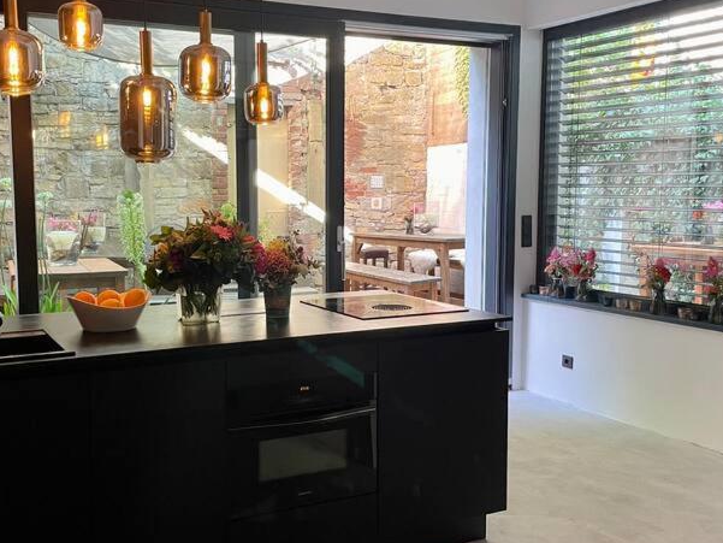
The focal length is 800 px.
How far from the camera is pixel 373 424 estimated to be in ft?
9.73

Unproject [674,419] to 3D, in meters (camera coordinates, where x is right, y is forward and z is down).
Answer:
(1.77, 4.70, 0.85)

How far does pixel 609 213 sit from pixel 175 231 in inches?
127

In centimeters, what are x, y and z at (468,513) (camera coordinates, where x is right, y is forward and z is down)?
(43, 323, 97)

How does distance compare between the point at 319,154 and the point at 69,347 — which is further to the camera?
the point at 319,154

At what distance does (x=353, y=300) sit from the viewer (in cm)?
366

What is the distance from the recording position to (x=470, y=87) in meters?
5.74

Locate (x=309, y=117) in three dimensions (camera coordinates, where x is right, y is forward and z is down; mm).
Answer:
(-313, 4791, -920)

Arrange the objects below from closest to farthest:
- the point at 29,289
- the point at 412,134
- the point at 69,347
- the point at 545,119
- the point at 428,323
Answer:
the point at 69,347 → the point at 428,323 → the point at 29,289 → the point at 545,119 → the point at 412,134

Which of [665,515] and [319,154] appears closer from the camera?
[665,515]

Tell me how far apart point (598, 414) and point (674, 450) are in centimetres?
73

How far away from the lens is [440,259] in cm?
787

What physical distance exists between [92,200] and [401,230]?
628 cm

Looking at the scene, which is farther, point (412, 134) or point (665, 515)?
point (412, 134)

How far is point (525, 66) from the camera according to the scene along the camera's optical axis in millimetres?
5519

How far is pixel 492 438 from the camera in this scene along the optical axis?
10.7 ft

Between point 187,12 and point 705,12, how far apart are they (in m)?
2.80

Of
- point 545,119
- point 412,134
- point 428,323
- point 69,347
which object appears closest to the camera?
point 69,347

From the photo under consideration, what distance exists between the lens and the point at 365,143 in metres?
10.3

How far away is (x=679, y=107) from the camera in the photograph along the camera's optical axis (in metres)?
4.68

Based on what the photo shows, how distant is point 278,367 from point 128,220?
1884 millimetres

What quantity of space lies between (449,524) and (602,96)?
10.2ft

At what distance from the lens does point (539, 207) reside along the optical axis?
18.6 feet
